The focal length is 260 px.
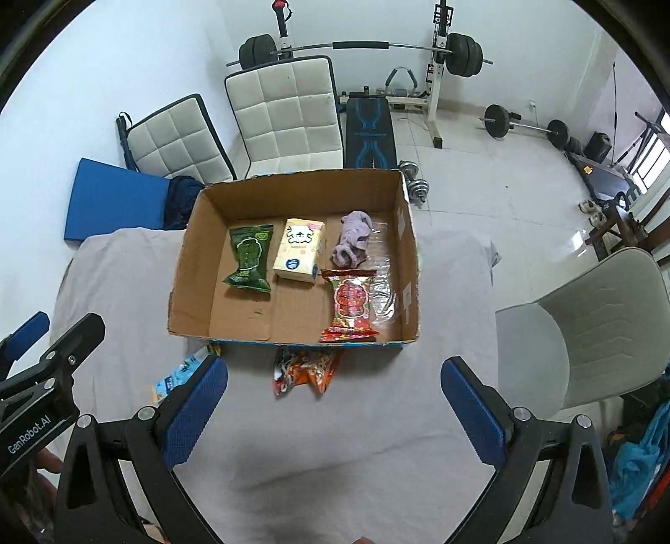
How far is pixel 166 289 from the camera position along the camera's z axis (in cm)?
43.8

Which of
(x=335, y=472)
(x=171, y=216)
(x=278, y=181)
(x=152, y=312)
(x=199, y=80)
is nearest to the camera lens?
(x=335, y=472)

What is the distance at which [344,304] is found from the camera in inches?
14.06

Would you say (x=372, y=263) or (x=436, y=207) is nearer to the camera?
(x=372, y=263)

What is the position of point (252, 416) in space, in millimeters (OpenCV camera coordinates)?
(-126, 202, 341)

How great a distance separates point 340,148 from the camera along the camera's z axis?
3.041 ft

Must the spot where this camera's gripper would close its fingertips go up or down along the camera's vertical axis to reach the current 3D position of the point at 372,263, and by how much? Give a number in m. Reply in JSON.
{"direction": "up", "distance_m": 0.067}

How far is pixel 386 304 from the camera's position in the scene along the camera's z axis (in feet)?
1.254

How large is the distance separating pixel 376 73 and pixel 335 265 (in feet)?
5.769

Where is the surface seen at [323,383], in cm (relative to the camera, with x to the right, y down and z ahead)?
(-1.7, 13.8, 33.4)

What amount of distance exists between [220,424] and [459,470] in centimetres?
37.8

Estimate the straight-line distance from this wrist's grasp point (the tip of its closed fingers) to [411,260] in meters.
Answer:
0.218

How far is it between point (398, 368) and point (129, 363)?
1.682 ft

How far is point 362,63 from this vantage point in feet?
4.290

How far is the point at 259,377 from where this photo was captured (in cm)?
36.5

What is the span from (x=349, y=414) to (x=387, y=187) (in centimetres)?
34.3

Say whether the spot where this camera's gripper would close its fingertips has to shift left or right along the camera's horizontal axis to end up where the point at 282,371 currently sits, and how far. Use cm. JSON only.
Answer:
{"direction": "left", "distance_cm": 7.7}

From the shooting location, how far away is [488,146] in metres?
1.436

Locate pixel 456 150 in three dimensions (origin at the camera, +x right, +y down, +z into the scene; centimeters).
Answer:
(79.6, -87.1, 142.5)

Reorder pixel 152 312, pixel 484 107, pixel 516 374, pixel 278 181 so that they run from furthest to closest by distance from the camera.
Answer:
pixel 484 107 > pixel 516 374 > pixel 152 312 > pixel 278 181

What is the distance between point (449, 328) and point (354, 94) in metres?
1.822

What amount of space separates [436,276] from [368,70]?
1756 mm

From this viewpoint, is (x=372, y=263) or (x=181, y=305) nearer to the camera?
(x=181, y=305)

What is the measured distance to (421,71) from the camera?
1.292m

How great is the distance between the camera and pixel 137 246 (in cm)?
48.8

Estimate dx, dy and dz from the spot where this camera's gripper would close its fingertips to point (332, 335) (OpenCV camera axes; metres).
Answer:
(-0.005, 0.036, 0.220)

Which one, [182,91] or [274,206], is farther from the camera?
[182,91]
